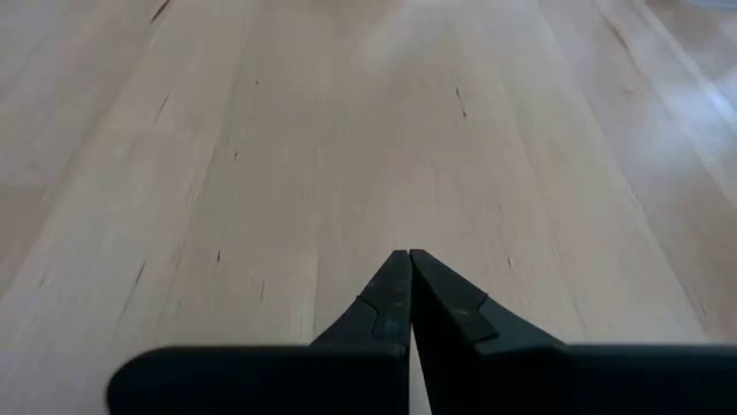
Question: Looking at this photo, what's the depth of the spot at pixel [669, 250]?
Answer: Around 15.1 centimeters.

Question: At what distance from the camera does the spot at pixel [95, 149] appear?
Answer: Around 14.8 centimeters.

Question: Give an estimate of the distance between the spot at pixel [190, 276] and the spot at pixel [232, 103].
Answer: Straight line: 8.7 centimeters.

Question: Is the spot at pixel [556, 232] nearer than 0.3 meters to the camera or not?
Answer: yes

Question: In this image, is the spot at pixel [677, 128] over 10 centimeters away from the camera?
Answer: yes

